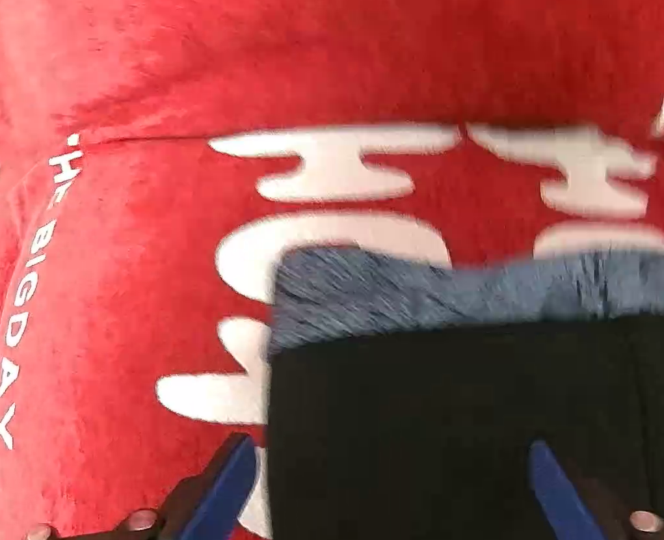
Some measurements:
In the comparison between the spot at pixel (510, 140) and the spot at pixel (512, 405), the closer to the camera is the spot at pixel (512, 405).
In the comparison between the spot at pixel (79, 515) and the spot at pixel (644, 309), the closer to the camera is the spot at pixel (644, 309).
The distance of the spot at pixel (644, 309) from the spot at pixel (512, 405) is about 79 mm.
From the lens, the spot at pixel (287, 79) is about 260 mm away.
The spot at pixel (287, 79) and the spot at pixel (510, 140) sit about 165 mm from each other.
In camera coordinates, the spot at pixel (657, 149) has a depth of 253 mm.
